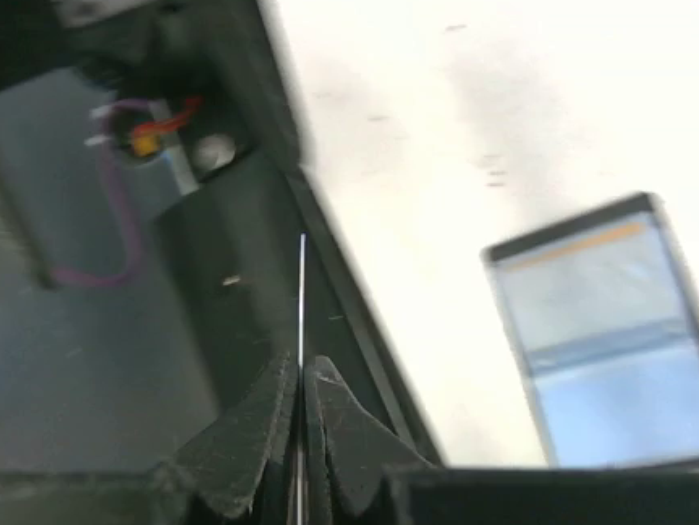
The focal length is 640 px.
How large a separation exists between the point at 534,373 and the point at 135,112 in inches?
15.86

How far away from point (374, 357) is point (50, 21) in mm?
320

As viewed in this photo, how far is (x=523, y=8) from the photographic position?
42.5cm

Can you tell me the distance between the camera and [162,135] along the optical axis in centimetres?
54.8

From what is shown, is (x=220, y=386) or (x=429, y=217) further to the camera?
(x=220, y=386)

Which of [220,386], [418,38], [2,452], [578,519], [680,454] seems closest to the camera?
[578,519]

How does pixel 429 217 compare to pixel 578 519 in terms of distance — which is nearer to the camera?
pixel 578 519

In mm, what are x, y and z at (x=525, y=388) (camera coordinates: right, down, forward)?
(109, 79, 402)

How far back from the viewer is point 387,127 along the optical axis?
18.13 inches

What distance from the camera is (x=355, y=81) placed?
0.475 m

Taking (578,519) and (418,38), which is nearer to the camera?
(578,519)

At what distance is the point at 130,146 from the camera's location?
564 millimetres

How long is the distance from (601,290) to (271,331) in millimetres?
236

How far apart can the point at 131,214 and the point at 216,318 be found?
0.432 feet

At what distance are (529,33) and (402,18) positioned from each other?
0.303 ft

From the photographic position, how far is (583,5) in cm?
41.0

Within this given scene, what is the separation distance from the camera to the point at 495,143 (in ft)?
1.399

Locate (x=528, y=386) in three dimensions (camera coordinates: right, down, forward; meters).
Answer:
(0.111, 0.077, 0.399)

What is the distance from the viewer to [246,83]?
17.2 centimetres

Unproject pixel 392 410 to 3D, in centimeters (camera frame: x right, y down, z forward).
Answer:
(2.9, 10.3, 44.3)

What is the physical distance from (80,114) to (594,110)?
454 mm

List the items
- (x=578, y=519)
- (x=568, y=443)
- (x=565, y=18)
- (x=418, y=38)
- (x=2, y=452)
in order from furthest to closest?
(x=2, y=452), (x=418, y=38), (x=565, y=18), (x=568, y=443), (x=578, y=519)

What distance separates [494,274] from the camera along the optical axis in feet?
1.372
